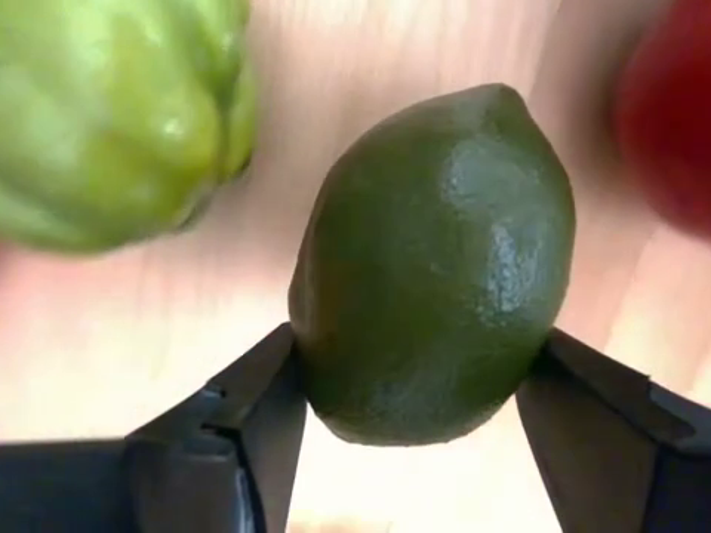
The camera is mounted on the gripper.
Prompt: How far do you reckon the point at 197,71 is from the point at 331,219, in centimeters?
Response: 3.3 centimetres

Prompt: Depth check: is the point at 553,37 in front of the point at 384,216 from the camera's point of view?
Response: No

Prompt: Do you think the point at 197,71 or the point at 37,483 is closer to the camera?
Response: The point at 37,483

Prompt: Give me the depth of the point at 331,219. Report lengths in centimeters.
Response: 8.3 centimetres

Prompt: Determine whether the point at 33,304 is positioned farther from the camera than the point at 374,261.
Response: Yes

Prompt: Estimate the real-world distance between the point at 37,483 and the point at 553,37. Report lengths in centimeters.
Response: 14.0 centimetres

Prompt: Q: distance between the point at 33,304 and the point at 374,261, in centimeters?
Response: 11.9 centimetres

